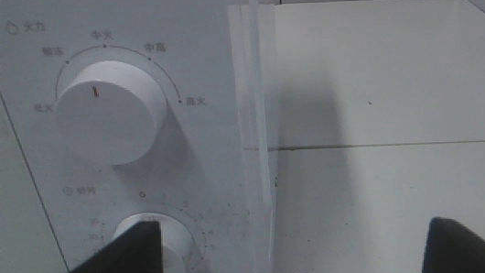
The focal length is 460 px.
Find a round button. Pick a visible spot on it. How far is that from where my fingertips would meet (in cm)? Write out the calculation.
Where the fingertips would meet: at (293, 252), depth ≈ 12.0 cm
Round button: at (113, 107), depth ≈ 16.7 cm
Forward = object depth − fingertip depth = 16.7 − 12.0 = 4.7 cm
Right of the fingertips ≈ -6.5 cm
Down from the fingertips ≈ -4.1 cm
Distance = √(forward² + right² + down²) = √(4.7² + (-6.5)² + (-4.1)²) = 9.0 cm
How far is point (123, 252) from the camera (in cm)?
9.6
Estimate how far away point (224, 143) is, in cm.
19.4
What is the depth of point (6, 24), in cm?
16.9
